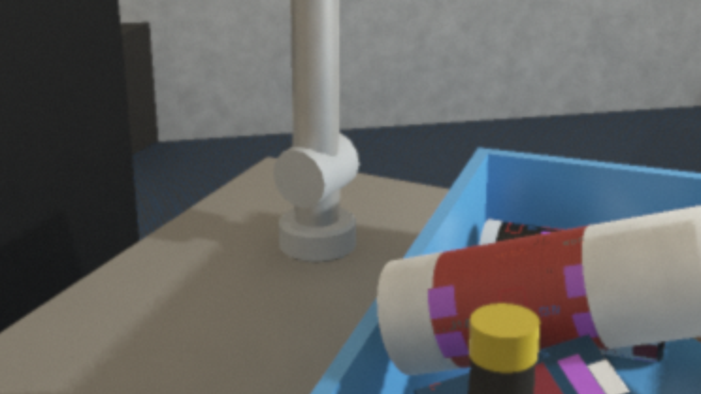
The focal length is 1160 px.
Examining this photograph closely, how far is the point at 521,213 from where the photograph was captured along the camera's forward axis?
1.202 meters

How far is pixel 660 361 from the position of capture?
3.393 ft

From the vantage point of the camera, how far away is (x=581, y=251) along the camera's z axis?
78.5cm

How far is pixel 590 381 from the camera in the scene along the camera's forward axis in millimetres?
751
